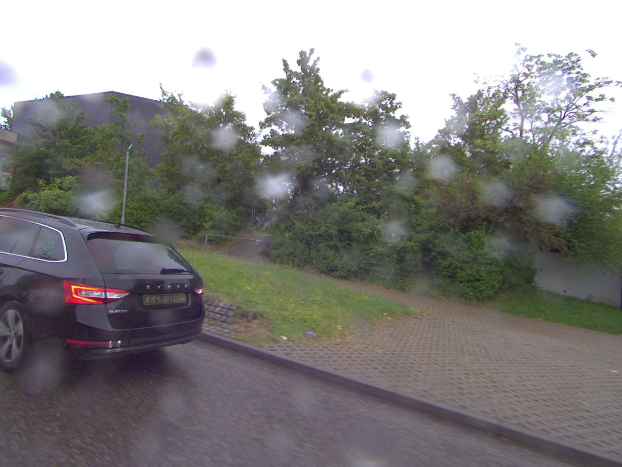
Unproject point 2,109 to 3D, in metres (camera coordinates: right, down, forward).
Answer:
(-45.52, -17.48, 54.75)

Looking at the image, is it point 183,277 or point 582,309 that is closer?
point 183,277

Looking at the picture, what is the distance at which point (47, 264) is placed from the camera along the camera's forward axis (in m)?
3.47

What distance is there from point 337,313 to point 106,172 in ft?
59.5

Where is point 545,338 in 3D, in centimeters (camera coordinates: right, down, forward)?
(562, 242, 942)

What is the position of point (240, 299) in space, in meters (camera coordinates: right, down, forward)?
(-1.23, 1.10, 6.54)

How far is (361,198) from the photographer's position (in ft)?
60.3

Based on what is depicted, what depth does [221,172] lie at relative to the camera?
80.8 ft

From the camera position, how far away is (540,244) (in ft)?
51.3

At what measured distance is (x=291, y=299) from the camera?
25.2 ft

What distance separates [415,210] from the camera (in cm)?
1826

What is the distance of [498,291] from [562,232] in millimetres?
3114

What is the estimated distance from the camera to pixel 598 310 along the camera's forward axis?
15353mm

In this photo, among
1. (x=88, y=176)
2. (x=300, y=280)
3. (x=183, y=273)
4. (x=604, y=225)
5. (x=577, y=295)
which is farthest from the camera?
(x=88, y=176)

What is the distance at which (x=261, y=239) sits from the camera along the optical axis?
71.1 feet

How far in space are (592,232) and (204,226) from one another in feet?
62.3

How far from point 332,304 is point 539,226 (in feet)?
35.7

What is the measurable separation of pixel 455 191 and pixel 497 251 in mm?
2912

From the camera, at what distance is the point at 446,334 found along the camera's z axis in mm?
7875

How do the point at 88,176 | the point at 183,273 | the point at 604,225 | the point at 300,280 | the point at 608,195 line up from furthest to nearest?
the point at 88,176 → the point at 604,225 → the point at 608,195 → the point at 300,280 → the point at 183,273

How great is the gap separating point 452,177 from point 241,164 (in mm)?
10908

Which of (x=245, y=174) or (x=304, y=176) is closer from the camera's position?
(x=304, y=176)

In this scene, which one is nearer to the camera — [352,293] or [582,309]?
[352,293]
